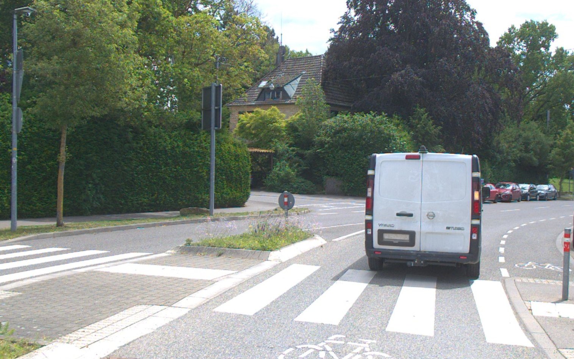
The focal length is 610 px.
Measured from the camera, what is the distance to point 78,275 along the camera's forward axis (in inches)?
353

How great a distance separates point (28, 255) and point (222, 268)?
4.12 m

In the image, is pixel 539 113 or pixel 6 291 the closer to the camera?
pixel 6 291

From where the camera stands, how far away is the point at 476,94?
4663 cm

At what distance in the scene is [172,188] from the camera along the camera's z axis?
24.9 meters

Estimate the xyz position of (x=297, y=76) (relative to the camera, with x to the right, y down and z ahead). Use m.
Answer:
(0.98, -8.64, 53.92)

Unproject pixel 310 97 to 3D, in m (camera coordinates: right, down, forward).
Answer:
(1.79, -5.92, 46.57)

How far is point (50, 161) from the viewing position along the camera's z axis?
804 inches

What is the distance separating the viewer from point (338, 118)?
43.6m

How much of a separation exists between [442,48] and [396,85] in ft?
40.2

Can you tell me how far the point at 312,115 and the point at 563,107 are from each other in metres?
38.0

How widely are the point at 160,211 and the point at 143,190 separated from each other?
4.17 ft

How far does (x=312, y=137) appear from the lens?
1745 inches

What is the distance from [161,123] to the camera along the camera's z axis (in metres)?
21.2

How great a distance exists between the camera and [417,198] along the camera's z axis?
9.39 m

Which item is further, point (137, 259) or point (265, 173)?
point (265, 173)

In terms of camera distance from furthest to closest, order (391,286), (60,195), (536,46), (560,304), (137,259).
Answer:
(536,46) > (60,195) > (137,259) > (391,286) > (560,304)

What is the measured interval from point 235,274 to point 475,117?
41314 millimetres

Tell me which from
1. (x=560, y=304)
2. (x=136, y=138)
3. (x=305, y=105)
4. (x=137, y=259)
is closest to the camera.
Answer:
(x=560, y=304)

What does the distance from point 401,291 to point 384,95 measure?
39.7 metres

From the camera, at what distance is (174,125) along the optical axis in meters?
25.8

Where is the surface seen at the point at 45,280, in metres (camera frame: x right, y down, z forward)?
(-3.43, 1.36, 8.75)

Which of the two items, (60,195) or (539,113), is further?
(539,113)
